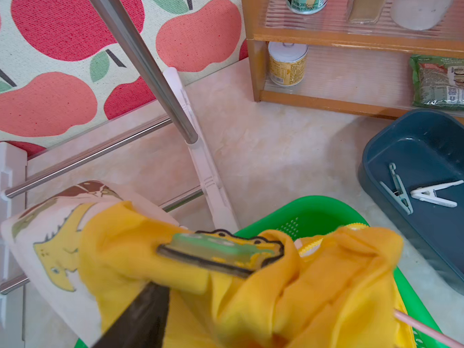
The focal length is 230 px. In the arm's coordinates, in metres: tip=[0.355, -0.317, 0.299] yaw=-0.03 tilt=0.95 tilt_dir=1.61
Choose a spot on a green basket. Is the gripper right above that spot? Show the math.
Green basket: pixel (313, 215)
Spot straight below the gripper: (244, 281)
Offset right in the image ≈ 0.071 m
Offset up in the image ≈ 0.070 m
Image right, in the arm's axes = (cos(yaw), sin(yaw)) = (cos(-0.03), sin(-0.03)) = (1.000, -0.030)
Image up, in the arm's axes = (-sin(yaw), cos(yaw)) = (0.030, 1.000)
Move = offset right * image right + offset up * image up = 0.071 * (1.000, -0.030) + 0.070 * (0.030, 1.000) = (0.073, 0.068) m
Target = tip + move = (0.355, -0.317) + (0.073, 0.068) = (0.428, -0.249) m
Length of the move = sqrt(0.073^2 + 0.068^2) = 0.100 m
Lined up (within 0.02 m)? 0.100 >= 0.02, so no
